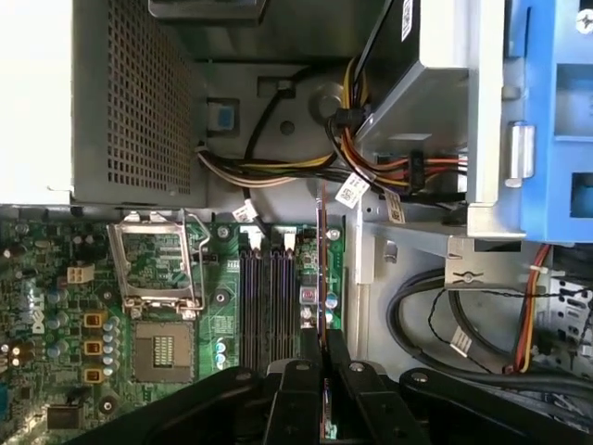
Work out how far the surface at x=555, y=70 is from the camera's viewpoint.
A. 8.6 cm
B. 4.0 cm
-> A. 8.6 cm
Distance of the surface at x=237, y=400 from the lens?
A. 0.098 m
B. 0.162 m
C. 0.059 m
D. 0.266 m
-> A. 0.098 m
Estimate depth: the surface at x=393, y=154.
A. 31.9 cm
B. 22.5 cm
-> B. 22.5 cm
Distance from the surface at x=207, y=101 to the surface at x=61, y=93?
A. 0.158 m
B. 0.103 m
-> A. 0.158 m
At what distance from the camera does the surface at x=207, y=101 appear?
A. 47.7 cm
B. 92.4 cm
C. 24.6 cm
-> C. 24.6 cm
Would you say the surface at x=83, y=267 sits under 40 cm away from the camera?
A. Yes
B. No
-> A. Yes
